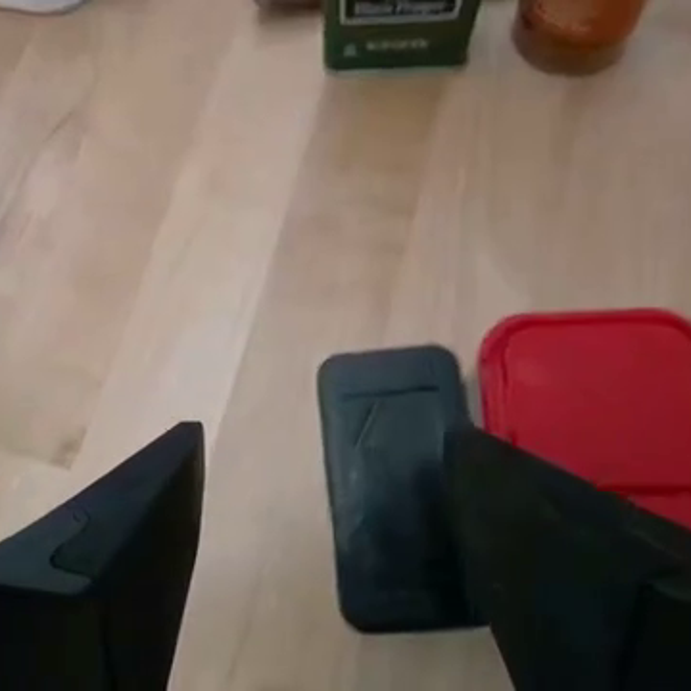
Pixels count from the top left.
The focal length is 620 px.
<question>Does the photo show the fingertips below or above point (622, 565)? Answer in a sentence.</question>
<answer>The fingertips appear above point (622, 565) in the photo.</answer>
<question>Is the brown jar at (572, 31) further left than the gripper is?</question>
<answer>no</answer>
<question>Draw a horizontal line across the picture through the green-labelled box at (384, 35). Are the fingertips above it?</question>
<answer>No.</answer>
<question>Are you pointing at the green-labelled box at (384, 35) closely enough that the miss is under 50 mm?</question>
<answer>no</answer>
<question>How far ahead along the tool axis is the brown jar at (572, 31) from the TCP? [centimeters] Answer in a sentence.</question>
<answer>Projected onto the approach axis, the distance from the fingertips to the brown jar at (572, 31) comes to 16.1 cm.</answer>
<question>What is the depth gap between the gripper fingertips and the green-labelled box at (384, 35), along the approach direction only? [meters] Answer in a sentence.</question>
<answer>The forward distance from the fingertips along the tool axis to the green-labelled box at (384, 35) is 0.170 m.</answer>
